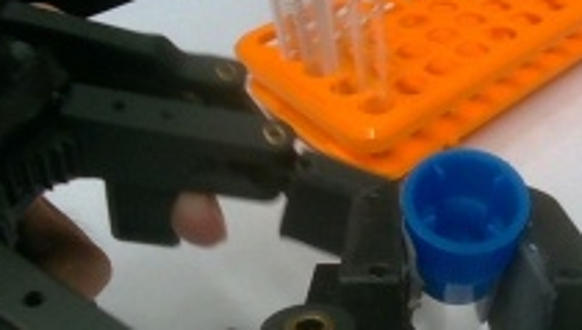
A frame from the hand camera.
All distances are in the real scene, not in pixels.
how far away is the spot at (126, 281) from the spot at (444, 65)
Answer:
about 190 mm
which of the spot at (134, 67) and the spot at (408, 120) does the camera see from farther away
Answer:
the spot at (408, 120)
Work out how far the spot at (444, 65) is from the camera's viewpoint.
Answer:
about 309 mm
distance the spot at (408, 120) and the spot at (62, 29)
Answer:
about 169 mm
